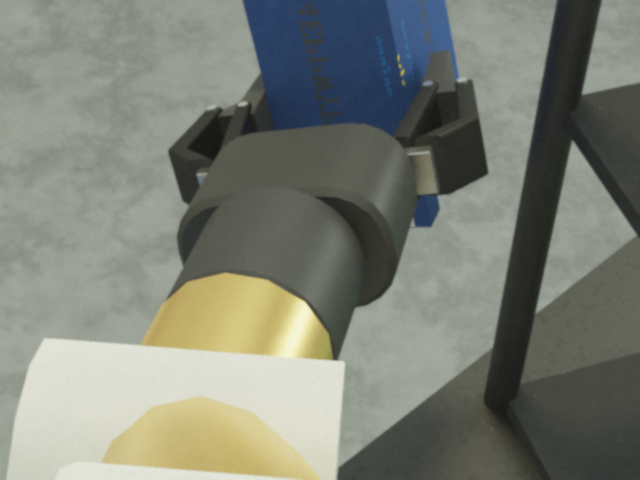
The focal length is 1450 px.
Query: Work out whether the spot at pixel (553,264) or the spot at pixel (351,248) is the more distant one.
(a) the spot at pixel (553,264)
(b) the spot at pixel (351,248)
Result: a
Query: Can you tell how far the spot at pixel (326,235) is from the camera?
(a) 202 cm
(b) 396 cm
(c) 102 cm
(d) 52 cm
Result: d
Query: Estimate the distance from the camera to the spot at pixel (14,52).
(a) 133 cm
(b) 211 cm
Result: b
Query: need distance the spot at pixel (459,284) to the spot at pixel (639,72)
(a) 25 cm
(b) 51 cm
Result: b
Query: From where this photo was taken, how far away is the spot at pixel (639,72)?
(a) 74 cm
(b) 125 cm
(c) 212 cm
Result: c
